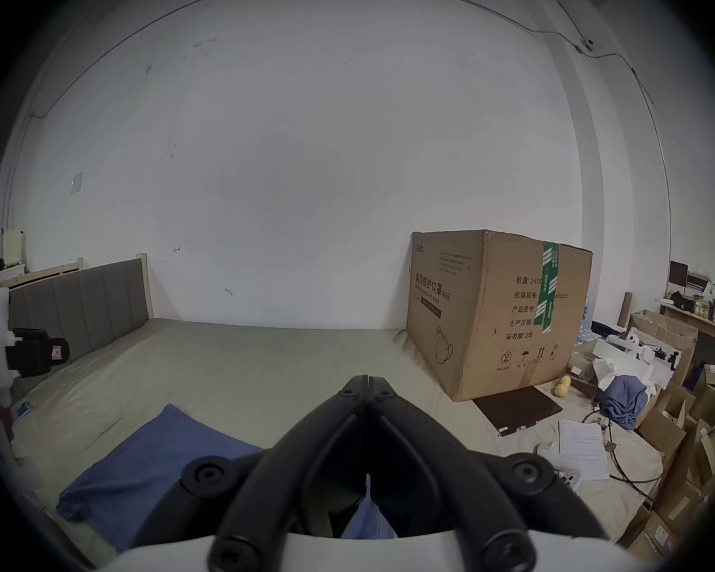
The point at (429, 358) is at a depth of 817 millimeters.
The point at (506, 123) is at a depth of 973 millimeters.
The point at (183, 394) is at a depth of 508 millimeters.
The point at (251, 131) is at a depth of 918 millimeters.
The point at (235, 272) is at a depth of 1062 millimeters.
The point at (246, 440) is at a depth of 410 millimeters.
